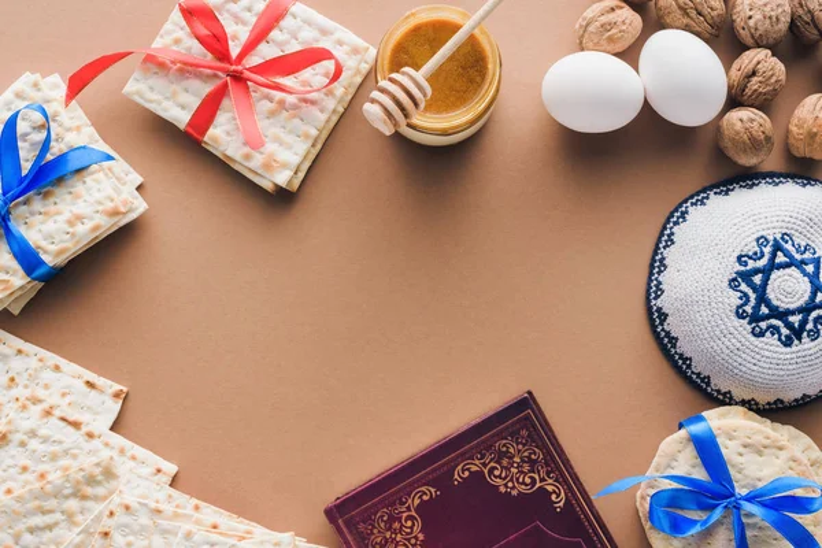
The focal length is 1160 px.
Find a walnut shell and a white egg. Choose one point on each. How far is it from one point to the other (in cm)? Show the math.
Walnut shell: pixel (756, 78), depth: about 66.1 cm
White egg: pixel (592, 92), depth: about 63.6 cm
Gap across the image: about 9.8 cm
Depth gap = 66.1 - 63.6 = 2.5 cm
Total distance = sqrt(gap across the image^2 + depth gap^2) = sqrt(9.8^2 + 2.5^2) = 10.1 cm
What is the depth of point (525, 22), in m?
0.69
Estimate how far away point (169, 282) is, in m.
0.68
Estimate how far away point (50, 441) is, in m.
0.66
